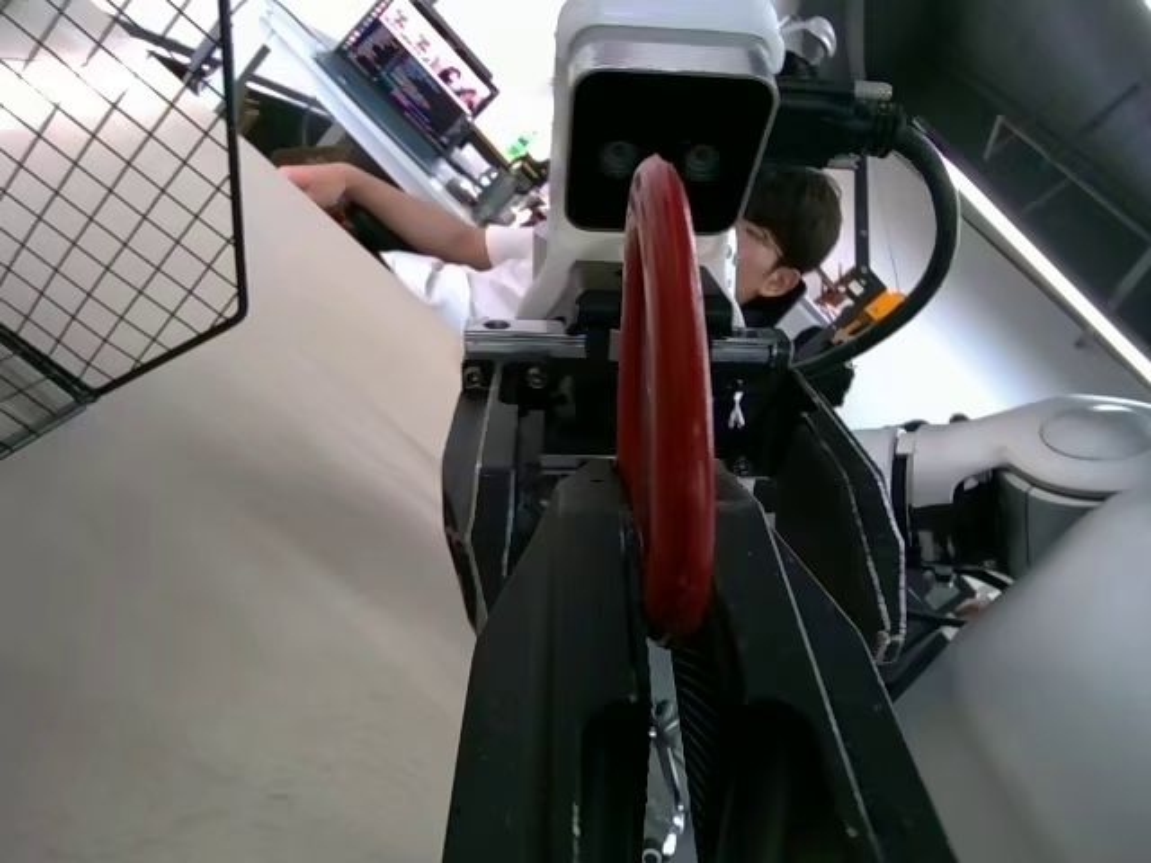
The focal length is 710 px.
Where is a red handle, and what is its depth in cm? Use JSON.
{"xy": [666, 444], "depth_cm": 6.4}
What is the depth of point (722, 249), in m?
0.164
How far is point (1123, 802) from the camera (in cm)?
24.5
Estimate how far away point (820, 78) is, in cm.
14.3
